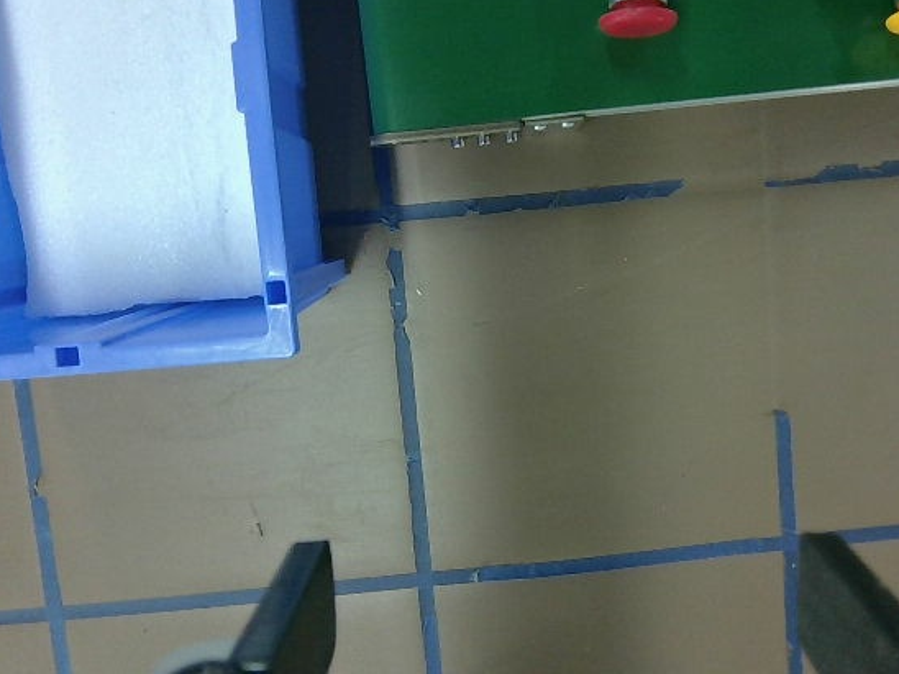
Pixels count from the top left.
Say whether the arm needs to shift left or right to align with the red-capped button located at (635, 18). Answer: right
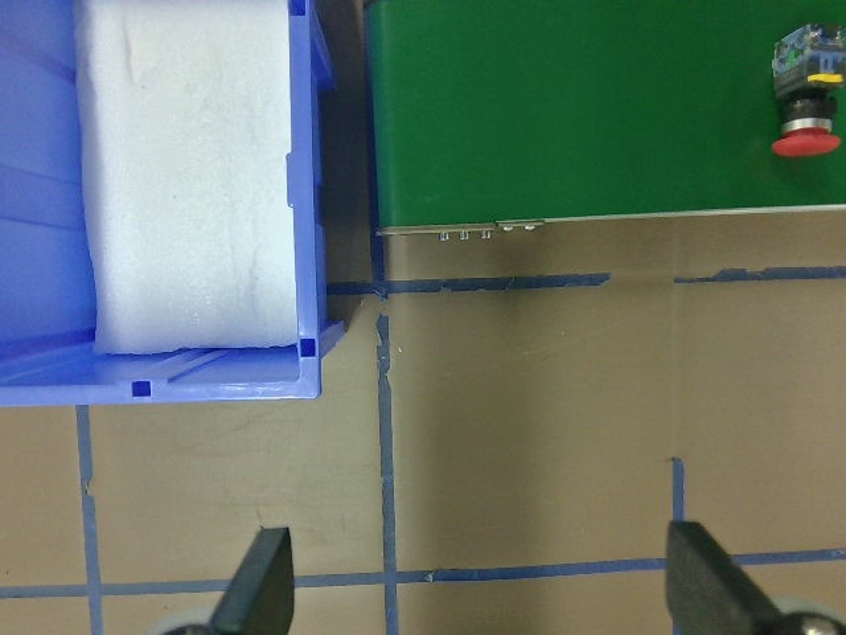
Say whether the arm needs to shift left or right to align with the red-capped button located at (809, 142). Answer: right
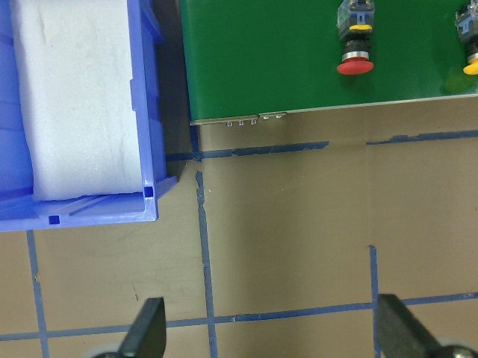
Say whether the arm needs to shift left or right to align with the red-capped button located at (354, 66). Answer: right
